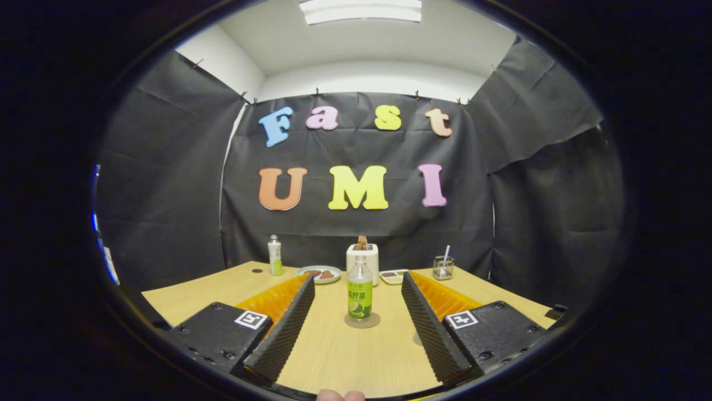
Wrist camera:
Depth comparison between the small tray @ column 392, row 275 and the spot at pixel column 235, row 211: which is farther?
The spot at pixel column 235, row 211
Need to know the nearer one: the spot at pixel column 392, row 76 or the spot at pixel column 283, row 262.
The spot at pixel column 283, row 262
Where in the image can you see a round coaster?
column 365, row 324
